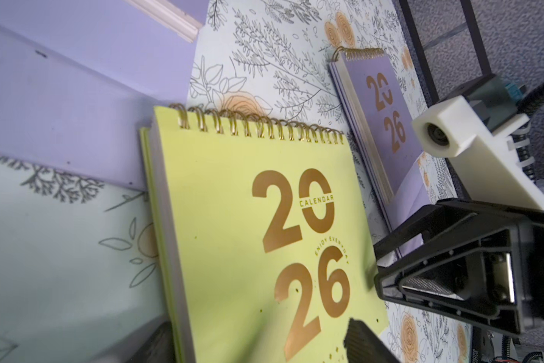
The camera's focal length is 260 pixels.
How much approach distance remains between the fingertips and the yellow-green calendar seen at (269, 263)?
2.9 cm
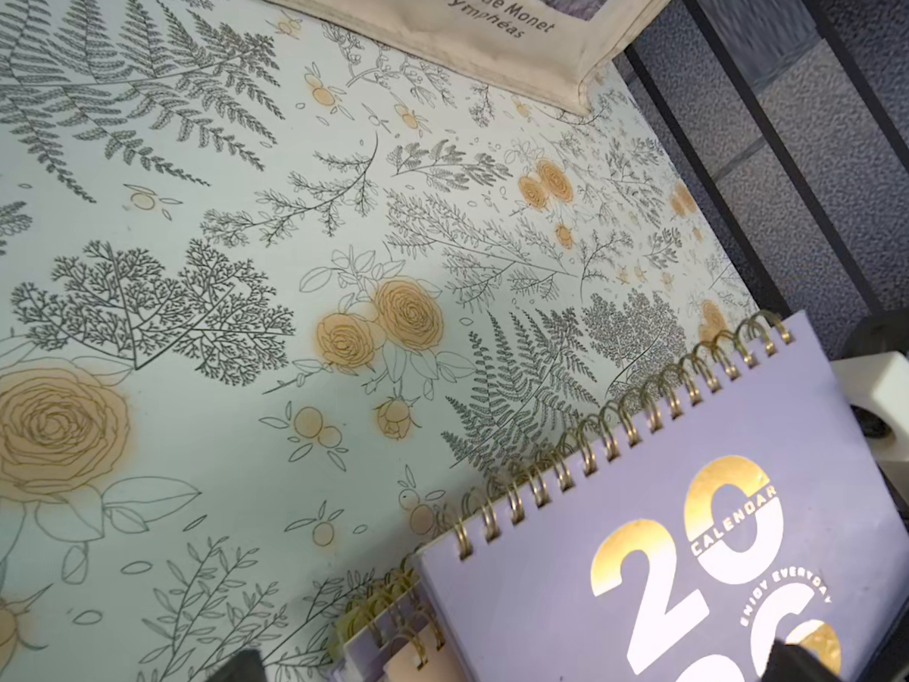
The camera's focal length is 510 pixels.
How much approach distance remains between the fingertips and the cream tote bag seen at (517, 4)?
35.8 cm
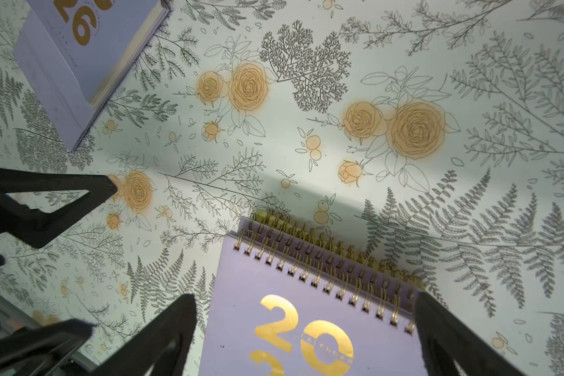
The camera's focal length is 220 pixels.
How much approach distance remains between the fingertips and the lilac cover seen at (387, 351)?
1.6 cm
